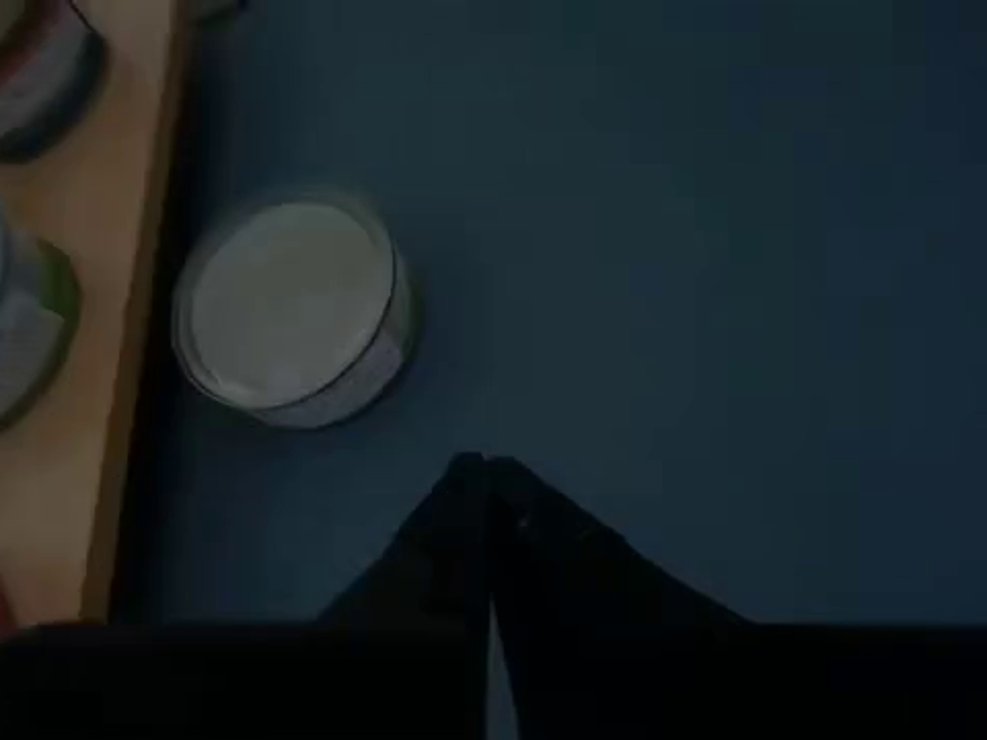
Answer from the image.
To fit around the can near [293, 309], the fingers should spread 81 mm.
